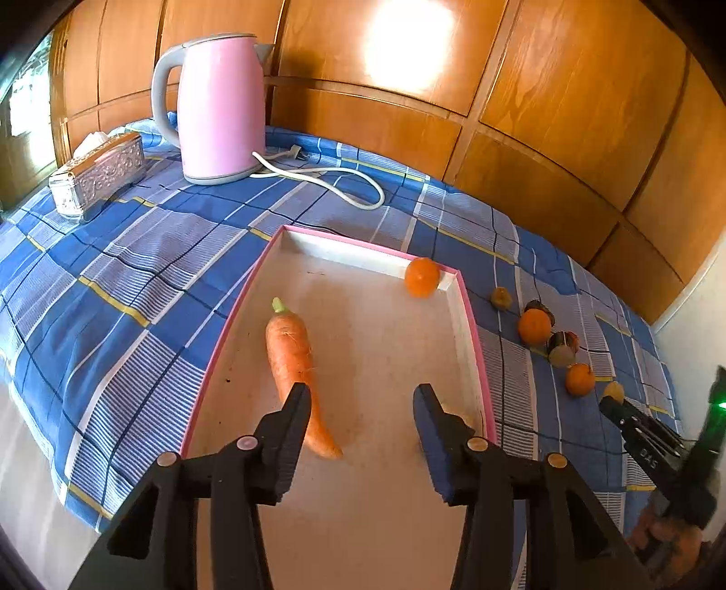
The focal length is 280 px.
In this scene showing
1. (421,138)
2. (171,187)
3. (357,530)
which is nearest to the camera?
(357,530)

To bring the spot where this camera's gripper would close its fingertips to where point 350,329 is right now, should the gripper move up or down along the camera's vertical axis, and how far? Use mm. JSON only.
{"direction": "up", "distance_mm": 24}

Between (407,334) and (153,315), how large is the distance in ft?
0.721

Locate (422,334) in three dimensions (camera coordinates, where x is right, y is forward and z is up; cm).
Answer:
(5.4, 24.0, -1.6)

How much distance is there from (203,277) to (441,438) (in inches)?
9.37

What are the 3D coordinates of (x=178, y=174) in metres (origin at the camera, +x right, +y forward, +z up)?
(-0.309, 0.353, 0.241)

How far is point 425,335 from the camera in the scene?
0.240m

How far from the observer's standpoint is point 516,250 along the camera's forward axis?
1.254 feet

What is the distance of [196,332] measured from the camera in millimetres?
194

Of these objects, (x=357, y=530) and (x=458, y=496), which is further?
(x=357, y=530)

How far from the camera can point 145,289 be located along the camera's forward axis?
201mm

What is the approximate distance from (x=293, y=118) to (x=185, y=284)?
1.343ft

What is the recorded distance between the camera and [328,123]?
1.394ft

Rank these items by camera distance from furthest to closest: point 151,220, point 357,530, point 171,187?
point 171,187
point 151,220
point 357,530

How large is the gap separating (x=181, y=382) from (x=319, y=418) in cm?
10.5

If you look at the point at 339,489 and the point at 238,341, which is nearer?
the point at 339,489

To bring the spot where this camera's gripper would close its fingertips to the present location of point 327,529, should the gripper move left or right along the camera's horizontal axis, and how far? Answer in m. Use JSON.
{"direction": "left", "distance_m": 0.019}

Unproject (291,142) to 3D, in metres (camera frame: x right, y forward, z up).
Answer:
(-0.131, 0.447, 0.333)

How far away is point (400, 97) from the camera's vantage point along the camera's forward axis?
0.369 metres

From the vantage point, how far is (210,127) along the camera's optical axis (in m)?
0.278

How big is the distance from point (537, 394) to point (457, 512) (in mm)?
151

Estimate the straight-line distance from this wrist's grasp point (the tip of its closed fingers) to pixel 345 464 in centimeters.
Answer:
6.4

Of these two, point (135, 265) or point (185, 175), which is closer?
point (135, 265)

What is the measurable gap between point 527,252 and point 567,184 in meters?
0.192

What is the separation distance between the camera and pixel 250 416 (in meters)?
0.161

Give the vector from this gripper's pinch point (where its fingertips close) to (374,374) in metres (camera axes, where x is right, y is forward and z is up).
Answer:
(0.010, 0.074, -0.008)

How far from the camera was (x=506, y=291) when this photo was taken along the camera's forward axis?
0.959 ft
